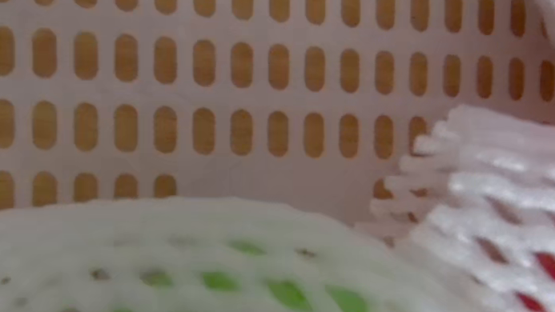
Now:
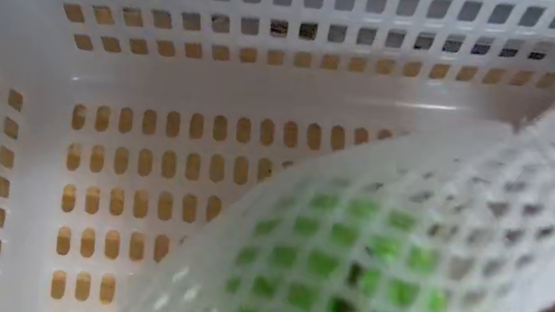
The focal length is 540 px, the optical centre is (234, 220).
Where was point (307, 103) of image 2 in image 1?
out of view
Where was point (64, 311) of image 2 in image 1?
out of view
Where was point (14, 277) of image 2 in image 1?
out of view
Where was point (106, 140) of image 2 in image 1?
out of view
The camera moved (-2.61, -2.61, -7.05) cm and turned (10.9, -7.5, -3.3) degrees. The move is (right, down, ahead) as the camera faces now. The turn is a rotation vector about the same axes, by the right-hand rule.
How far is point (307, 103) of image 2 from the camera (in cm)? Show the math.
In image 1: out of view, so can't triangulate
Estimated depth ≈ 21.3 cm
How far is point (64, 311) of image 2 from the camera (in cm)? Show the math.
In image 1: out of view, so can't triangulate
Estimated depth ≈ 20.2 cm
